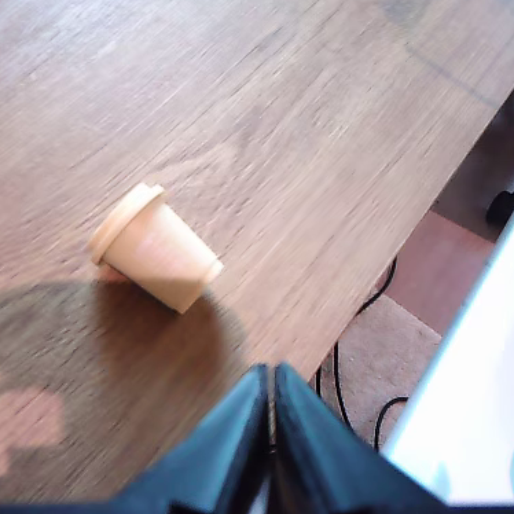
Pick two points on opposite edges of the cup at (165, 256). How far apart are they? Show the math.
Physical span: about 4.3 cm
Endpoints: (111, 210), (203, 289)
Span in the image = sqrt((203 - 111)^2 + (289 - 210)^2) = 121 px
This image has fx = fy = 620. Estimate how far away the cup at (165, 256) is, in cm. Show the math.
Depth = focal length * physical span / span in the image = 620 * 4.3 / 121 = 22.0 cm
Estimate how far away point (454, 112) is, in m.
0.322
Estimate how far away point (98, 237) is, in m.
0.223
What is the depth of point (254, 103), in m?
0.297
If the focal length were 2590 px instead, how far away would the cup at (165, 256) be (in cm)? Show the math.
Depth = focal length * physical span / span in the image = 2590 * 4.3 / 121 = 92.0 cm
